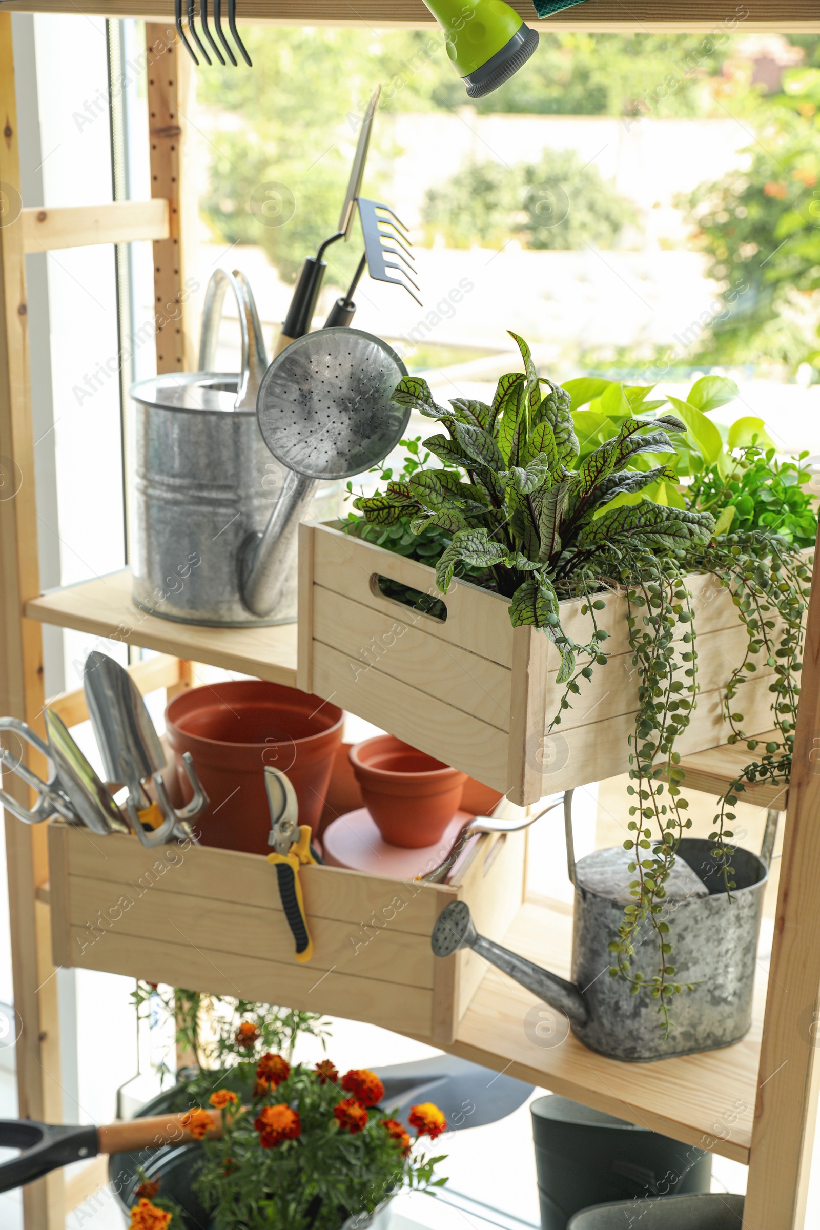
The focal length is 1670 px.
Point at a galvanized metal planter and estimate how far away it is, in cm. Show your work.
Position in the image: (692, 941)
Edges: (436, 956), (756, 944)
Apparent size = sqrt((756 - 436)^2 + (956 - 944)^2) = 320 px
Physical size ≈ 28.4 cm
Distance = focal length * physical size / apparent size = 1670 * 28.4 / 320 = 148.2 cm
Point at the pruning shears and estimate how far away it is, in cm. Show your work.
Position in the image: (289, 856)
Edges: (277, 770), (304, 960)
Apparent size = sqrt((304 - 277)^2 + (960 - 770)^2) = 192 px
Physical size ≈ 17.6 cm
Distance = focal length * physical size / apparent size = 1670 * 17.6 / 192 = 153.1 cm
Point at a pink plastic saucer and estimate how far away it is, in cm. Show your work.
Position in the image: (380, 855)
Edges: (322, 844), (467, 850)
Apparent size = sqrt((467 - 322)^2 + (850 - 844)^2) = 145 px
Physical size ≈ 14.3 cm
Distance = focal length * physical size / apparent size = 1670 * 14.3 / 145 = 164.7 cm
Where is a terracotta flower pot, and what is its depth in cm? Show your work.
Position in the image: (246, 752)
Edges: (203, 844), (290, 688)
Apparent size = sqrt((290 - 203)^2 + (844 - 688)^2) = 179 px
Physical size ≈ 17.6 cm
Distance = focal length * physical size / apparent size = 1670 * 17.6 / 179 = 164.2 cm
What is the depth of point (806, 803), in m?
1.300
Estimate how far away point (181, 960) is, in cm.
160.6
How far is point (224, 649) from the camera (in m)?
1.579
